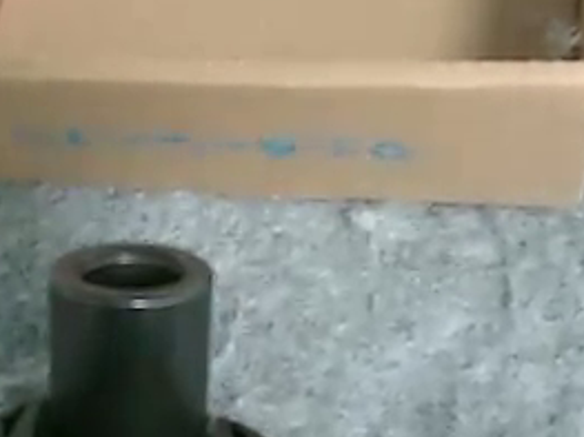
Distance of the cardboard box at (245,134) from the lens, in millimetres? It's about 203 mm away.
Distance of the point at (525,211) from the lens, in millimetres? I'd say 222 mm.
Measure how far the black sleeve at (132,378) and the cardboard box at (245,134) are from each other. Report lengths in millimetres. It's about 95 mm.
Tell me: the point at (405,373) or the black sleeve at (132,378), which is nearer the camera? The nearer one is the black sleeve at (132,378).
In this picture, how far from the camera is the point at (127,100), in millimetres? Close to 196 mm.
